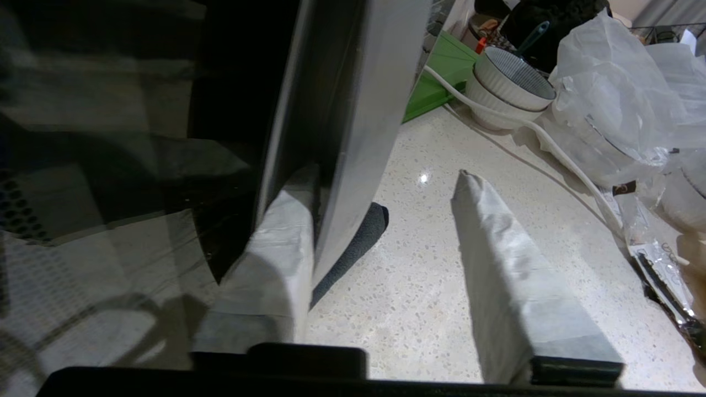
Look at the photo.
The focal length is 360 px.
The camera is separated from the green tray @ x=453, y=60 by 53 cm.
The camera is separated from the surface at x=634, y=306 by 37 cm.
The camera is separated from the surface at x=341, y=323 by 26 cm.
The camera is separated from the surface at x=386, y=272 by 30 cm.
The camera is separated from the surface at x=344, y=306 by 27 cm.
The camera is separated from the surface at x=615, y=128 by 41 cm.
